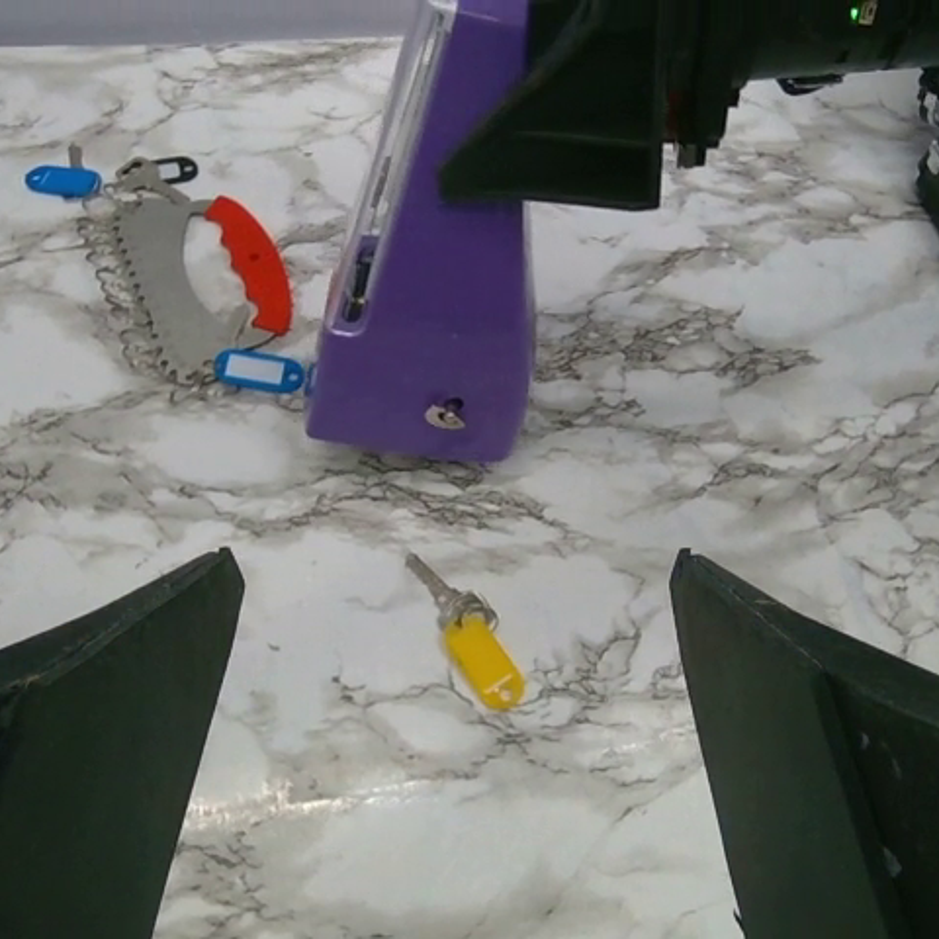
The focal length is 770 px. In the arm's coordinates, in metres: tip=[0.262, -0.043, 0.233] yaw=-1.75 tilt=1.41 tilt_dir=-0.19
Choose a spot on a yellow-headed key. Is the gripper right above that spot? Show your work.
Yellow-headed key: pixel (466, 617)
Going straight down, the gripper lands at: (435, 772)
Error right in the image ≈ 0.013 m
Error up in the image ≈ 0.069 m
Image right, in the arm's axes = (cos(yaw), sin(yaw)) = (cos(-1.75), sin(-1.75)) = (-0.178, -0.984)
Image up, in the arm's axes = (-sin(yaw), cos(yaw)) = (0.984, -0.178)
Move = error right * image right + error up * image up = 0.013 * (-0.178, -0.984) + 0.069 * (0.984, -0.178) = (0.066, -0.025) m
Target = tip + move = (0.262, -0.043) + (0.066, -0.025) = (0.328, -0.068) m
Distance to move = sqrt(0.066^2 + (-0.025)^2) = 0.071 m
Lined up (within 0.02 m)? 0.071 >= 0.02, so no
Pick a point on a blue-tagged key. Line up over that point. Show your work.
Blue-tagged key: pixel (239, 366)
Going straight down, the gripper lands at: (435, 772)
Error right in the image ≈ -0.115 m
Error up in the image ≈ 0.208 m
Image right, in the arm's axes = (cos(yaw), sin(yaw)) = (cos(-1.75), sin(-1.75)) = (-0.178, -0.984)
Image up, in the arm's axes = (-sin(yaw), cos(yaw)) = (0.984, -0.178)
Move = error right * image right + error up * image up = -0.115 * (-0.178, -0.984) + 0.208 * (0.984, -0.178) = (0.225, 0.076) m
Target = tip + move = (0.262, -0.043) + (0.225, 0.076) = (0.487, 0.033) m
Distance to move = sqrt(0.225^2 + 0.076^2) = 0.237 m
Lined up already (within 0.02 m)? 0.237 >= 0.02, so no
